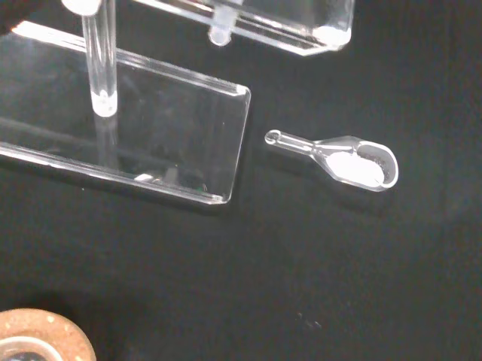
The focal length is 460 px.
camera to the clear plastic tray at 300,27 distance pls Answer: Around 16.0 centimetres
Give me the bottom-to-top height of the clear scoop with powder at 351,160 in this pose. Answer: Around 2.3 centimetres
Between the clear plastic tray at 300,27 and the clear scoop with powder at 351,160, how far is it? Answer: Around 20.6 centimetres
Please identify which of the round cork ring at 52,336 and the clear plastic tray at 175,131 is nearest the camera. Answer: The round cork ring
